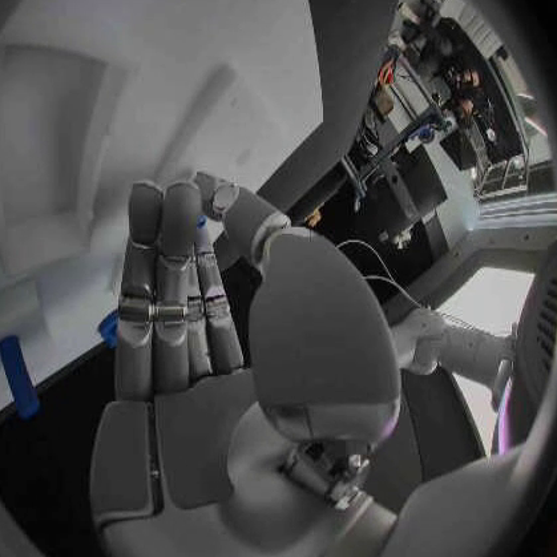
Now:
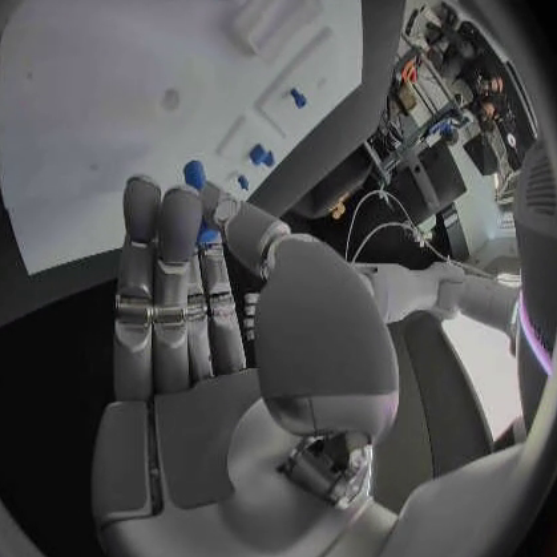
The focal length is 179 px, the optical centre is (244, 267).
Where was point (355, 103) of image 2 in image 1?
[317, 142]
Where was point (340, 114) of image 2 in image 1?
[297, 161]
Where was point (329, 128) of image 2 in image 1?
[282, 179]
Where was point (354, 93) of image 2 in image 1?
[314, 135]
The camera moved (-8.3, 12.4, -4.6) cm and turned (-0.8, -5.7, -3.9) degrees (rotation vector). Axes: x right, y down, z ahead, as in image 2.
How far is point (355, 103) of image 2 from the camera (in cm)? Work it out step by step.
Same point in image 1: (317, 142)
Lens distortion: too large to triangulate
Depth ≈ 26.5 cm
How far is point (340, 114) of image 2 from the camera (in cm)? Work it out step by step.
Same point in image 1: (297, 161)
Lens distortion: too large to triangulate
Depth ≈ 28.6 cm
